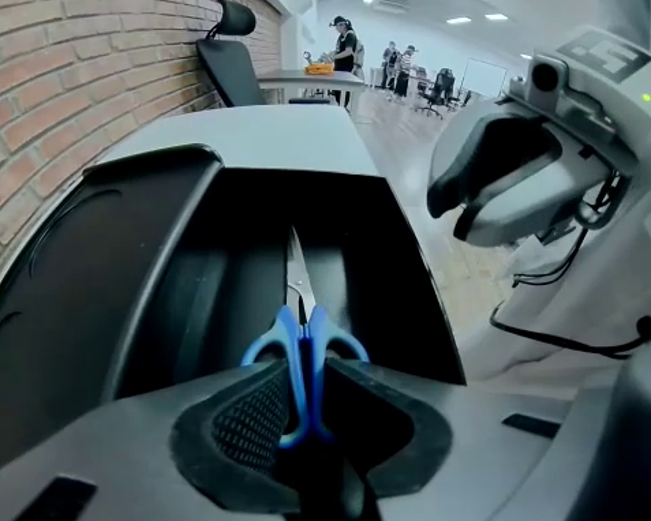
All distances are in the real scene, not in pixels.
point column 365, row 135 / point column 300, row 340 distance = 2756 millimeters
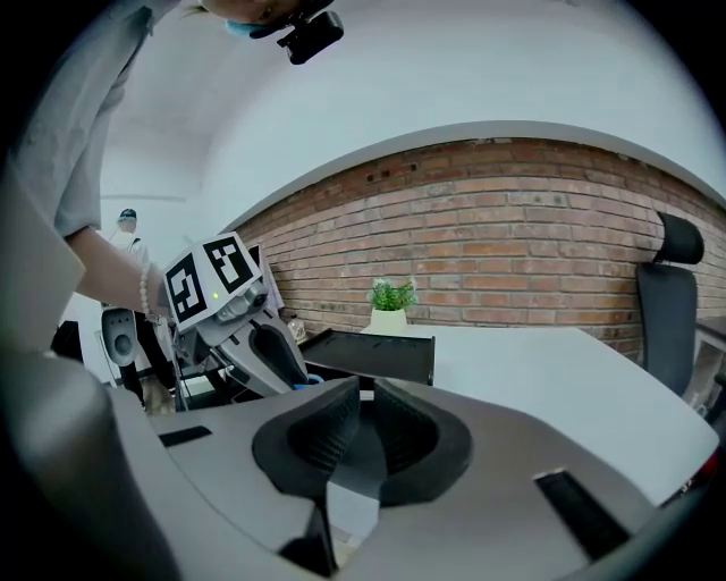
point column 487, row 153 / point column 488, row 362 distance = 726 millimeters
